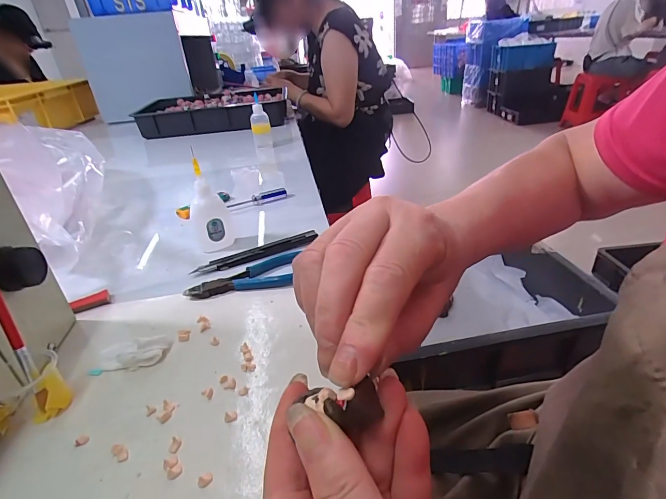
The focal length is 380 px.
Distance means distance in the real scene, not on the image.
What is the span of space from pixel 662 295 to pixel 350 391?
0.16 meters

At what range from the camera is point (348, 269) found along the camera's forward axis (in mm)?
156

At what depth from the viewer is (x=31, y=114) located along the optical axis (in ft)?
3.19

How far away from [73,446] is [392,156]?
4.744 ft

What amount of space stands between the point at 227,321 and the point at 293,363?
8.1 centimetres

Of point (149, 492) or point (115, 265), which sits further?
point (115, 265)

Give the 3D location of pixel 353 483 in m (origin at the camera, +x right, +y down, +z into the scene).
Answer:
(0.007, 0.080, 0.128)

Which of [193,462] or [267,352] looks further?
[267,352]

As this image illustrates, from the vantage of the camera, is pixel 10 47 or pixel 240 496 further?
pixel 10 47

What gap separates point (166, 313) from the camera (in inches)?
13.30

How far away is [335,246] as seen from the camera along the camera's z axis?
0.529 ft

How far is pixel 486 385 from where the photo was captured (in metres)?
0.58

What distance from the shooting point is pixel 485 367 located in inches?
22.18

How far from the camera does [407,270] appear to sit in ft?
0.50

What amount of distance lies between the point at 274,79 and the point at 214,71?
266 millimetres

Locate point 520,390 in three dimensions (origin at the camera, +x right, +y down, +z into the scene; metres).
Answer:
(0.201, 0.151, 0.402)

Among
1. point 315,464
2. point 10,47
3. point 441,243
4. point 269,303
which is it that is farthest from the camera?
point 10,47

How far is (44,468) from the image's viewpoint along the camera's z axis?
21.8 centimetres

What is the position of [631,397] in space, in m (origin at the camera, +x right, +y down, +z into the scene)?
(0.150, 0.074, 0.189)

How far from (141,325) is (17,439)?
0.11 metres

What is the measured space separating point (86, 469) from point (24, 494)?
0.03 m

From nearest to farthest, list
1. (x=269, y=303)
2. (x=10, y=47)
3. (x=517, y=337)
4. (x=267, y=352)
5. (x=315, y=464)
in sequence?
(x=315, y=464)
(x=267, y=352)
(x=269, y=303)
(x=517, y=337)
(x=10, y=47)

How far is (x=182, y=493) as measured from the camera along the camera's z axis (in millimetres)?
201
